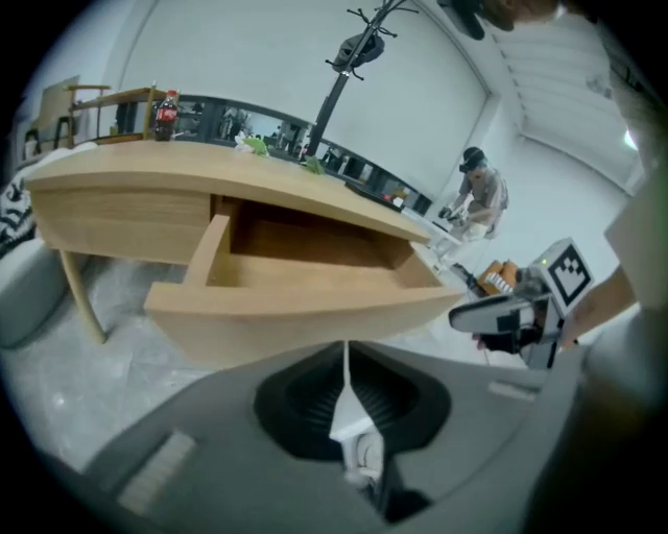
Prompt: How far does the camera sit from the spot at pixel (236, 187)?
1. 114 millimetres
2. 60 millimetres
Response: 1

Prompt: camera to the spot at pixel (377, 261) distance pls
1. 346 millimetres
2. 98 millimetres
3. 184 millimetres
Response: 1

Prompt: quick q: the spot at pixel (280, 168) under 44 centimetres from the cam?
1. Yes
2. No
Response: 1

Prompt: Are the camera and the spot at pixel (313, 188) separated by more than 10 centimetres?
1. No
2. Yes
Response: 2

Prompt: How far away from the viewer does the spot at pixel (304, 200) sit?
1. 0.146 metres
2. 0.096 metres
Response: 1

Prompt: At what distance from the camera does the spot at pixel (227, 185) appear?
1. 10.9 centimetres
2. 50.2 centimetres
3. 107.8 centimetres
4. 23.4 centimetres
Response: 1

